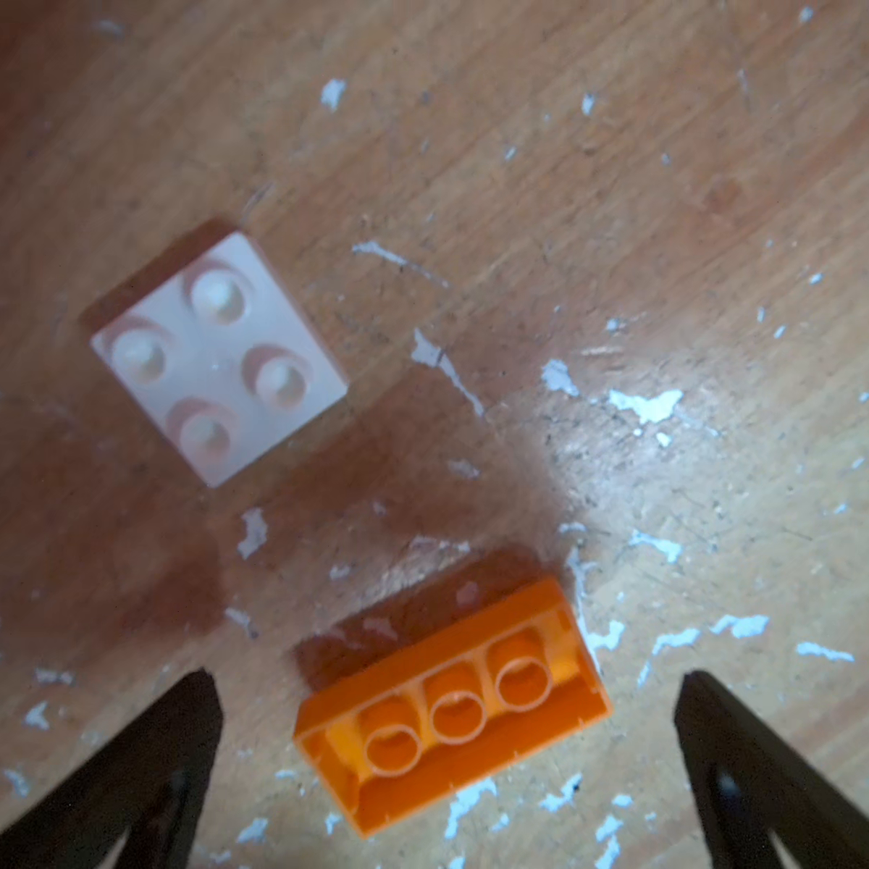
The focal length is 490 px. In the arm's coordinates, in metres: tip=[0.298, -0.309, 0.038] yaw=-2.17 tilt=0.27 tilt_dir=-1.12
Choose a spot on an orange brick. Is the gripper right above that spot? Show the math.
Orange brick: at (450, 710)
Spot straight below the gripper: (439, 654)
Offset right in the picture ≈ 0.002 m
Offset up in the picture ≈ -0.014 m
Picture right, in the arm's axes = (cos(yaw), sin(yaw)) = (cos(-2.17), sin(-2.17)) = (-0.564, -0.826)
Picture up, in the arm's axes = (-sin(yaw), cos(yaw)) = (0.826, -0.564)
Move = offset right × picture right + offset up × picture up = 0.002 × (-0.564, -0.826) + (-0.014) × (0.826, -0.564) = (-0.013, 0.006) m
Goal = tip + move = (0.298, -0.309) + (-0.013, 0.006) = (0.285, -0.303) m
Length of the move = √((-0.013)² + 0.006²) = 0.014 m
Lined up (within 0.02 m)? 0.014 < 0.02, so yes
